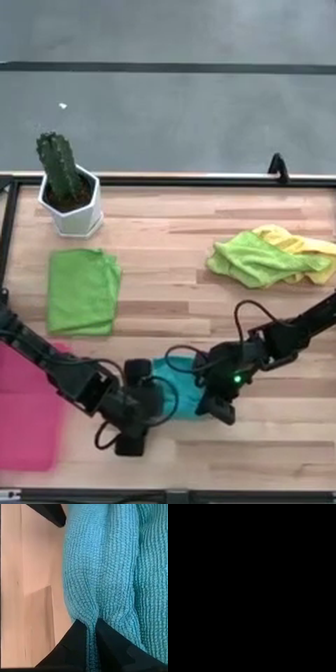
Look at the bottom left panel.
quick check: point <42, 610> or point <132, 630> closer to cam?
point <132, 630>
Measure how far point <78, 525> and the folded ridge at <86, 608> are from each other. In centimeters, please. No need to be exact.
roughly 5 centimeters
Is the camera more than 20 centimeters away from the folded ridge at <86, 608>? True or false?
false
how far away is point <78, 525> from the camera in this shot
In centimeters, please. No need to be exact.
roughly 12 centimeters
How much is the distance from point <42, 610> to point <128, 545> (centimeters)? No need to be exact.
roughly 8 centimeters
